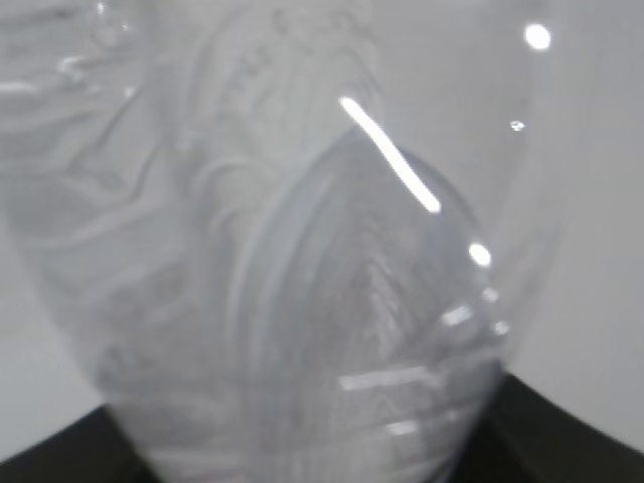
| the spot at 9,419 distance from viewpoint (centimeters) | 29.4 |
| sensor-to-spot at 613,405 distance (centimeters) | 27.7 |
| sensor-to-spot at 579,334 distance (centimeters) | 29.2 |
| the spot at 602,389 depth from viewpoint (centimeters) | 28.1 |
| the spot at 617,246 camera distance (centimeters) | 30.9 |
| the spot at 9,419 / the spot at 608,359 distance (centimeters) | 35.2 |
